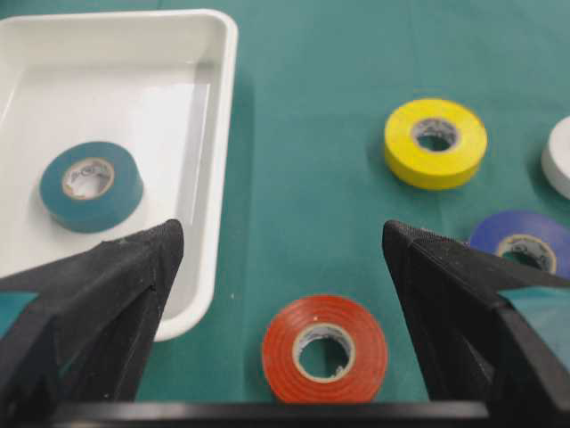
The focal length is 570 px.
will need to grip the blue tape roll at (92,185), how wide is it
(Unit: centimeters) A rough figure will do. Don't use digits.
seven centimetres
